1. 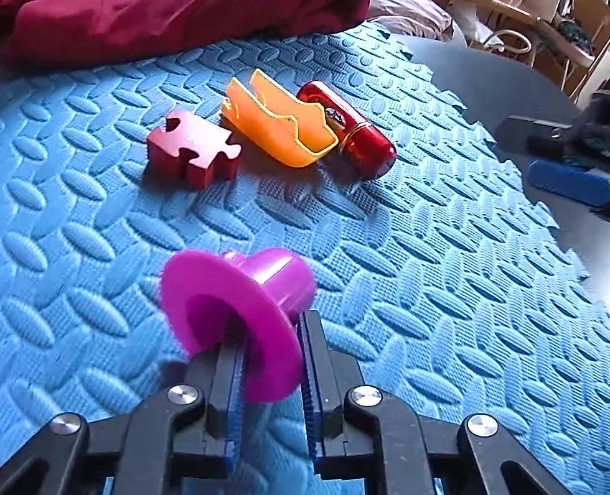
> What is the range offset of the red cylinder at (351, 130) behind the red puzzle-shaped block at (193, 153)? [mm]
29
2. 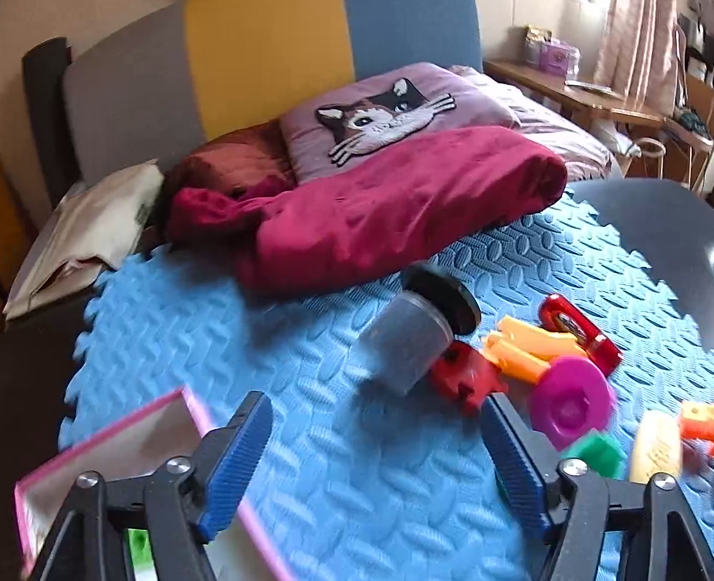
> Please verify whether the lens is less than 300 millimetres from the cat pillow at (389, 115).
No.
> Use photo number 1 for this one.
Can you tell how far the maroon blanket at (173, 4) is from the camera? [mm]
230
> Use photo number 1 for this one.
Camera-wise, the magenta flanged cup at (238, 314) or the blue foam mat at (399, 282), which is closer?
magenta flanged cup
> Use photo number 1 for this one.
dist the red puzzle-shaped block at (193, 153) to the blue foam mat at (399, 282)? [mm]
119
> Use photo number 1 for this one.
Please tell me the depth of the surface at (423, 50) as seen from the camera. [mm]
397
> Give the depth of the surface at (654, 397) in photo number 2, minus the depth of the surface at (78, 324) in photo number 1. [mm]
41
